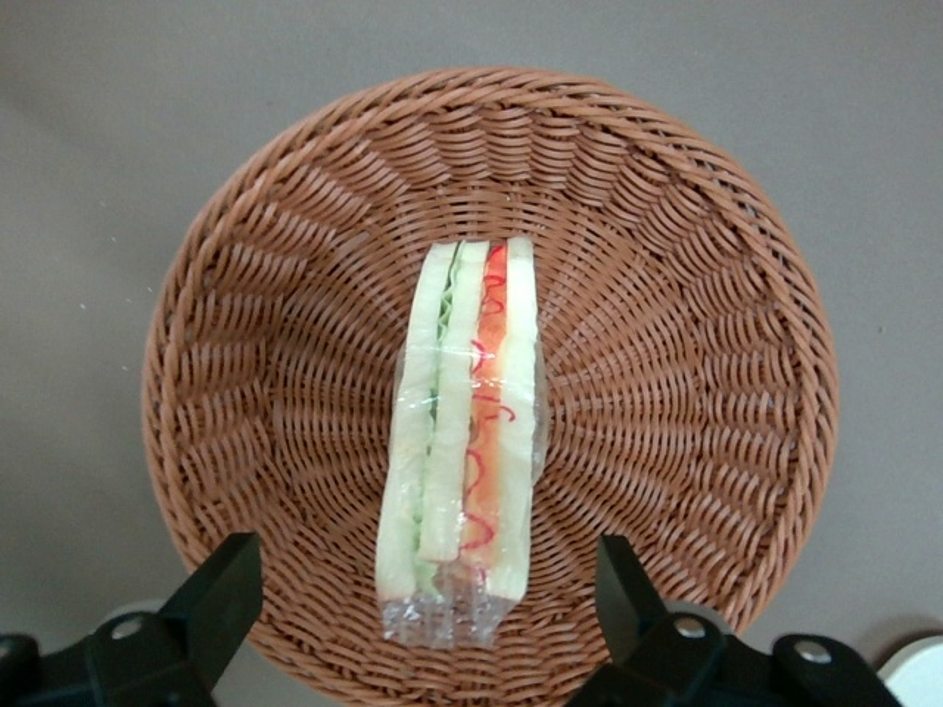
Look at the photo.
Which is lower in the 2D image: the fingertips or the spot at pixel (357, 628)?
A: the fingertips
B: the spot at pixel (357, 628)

B: the spot at pixel (357, 628)

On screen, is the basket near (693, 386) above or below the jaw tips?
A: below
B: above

B: above

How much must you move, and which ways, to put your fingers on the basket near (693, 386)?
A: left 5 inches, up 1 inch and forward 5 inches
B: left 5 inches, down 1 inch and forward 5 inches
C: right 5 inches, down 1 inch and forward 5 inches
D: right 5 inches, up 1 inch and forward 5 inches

D: right 5 inches, up 1 inch and forward 5 inches

